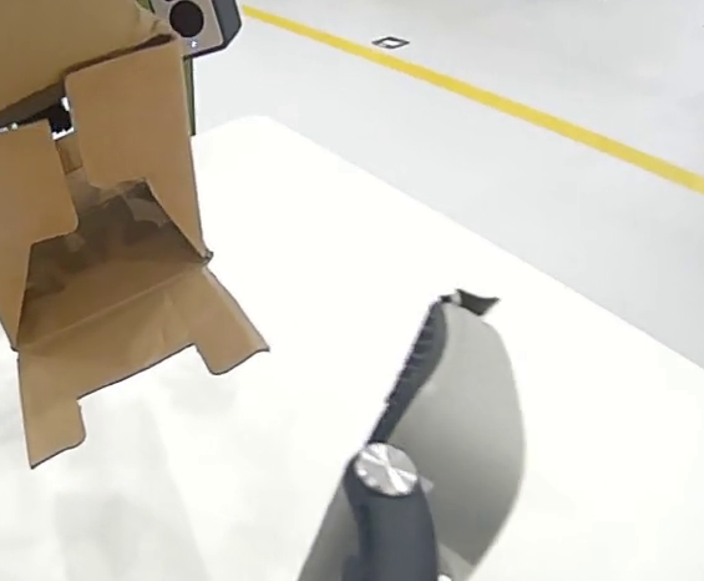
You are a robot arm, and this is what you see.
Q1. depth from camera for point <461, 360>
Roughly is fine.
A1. 97 millimeters

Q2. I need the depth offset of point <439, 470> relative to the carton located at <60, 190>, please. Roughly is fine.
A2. -79 millimeters

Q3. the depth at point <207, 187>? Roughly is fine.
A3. 695 millimeters

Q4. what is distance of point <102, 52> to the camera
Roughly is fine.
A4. 154 millimeters

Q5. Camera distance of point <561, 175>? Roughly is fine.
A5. 2142 millimeters

